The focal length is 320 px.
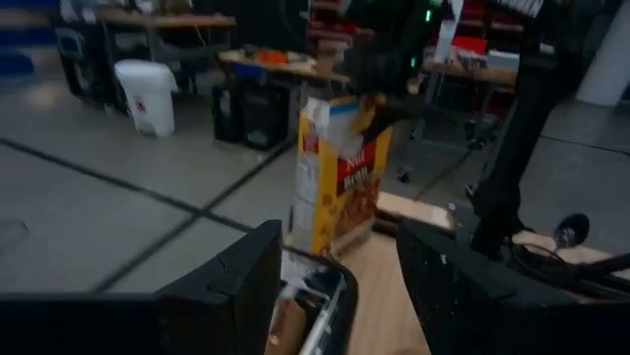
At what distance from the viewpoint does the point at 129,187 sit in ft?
7.475

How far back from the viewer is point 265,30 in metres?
3.966

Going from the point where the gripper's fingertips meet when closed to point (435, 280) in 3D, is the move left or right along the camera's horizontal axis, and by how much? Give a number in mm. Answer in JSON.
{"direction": "right", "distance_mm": 20}

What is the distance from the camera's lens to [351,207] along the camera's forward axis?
1.958ft

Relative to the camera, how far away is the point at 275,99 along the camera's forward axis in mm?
2833

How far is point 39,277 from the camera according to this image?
1.548 meters

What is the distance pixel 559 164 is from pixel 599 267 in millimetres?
3597

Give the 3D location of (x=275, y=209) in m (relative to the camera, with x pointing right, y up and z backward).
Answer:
(-0.293, -0.203, -2.224)

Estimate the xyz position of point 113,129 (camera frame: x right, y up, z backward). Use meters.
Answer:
(-1.992, 0.495, -3.093)

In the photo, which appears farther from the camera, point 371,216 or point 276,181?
point 276,181

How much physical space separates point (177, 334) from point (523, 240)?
0.897 metres

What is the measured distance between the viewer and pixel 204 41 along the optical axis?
3.712 metres

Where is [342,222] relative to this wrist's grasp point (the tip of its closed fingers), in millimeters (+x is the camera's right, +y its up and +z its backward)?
(36, -58, -479)

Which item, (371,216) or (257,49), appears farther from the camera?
(257,49)

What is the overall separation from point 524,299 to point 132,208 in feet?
7.829

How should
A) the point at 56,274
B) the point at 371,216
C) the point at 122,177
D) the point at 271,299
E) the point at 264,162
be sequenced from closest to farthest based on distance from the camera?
the point at 271,299, the point at 371,216, the point at 56,274, the point at 122,177, the point at 264,162

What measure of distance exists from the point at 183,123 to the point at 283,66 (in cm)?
134.1

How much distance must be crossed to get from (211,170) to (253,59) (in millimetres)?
1085

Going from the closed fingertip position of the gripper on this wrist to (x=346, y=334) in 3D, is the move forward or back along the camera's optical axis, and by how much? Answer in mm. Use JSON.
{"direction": "forward", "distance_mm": 222}

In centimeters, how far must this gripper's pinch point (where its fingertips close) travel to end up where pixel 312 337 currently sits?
22.5

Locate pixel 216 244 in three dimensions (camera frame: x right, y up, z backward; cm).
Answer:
(-59.3, -37.2, -186.4)

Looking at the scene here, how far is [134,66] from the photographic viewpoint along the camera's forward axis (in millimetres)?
2801

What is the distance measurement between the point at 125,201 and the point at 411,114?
2236 mm

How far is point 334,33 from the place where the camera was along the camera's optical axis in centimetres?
389.6

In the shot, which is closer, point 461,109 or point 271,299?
point 271,299

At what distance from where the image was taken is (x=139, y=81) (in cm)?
276.3

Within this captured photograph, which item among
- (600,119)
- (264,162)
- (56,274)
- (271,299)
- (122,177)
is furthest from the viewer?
(600,119)
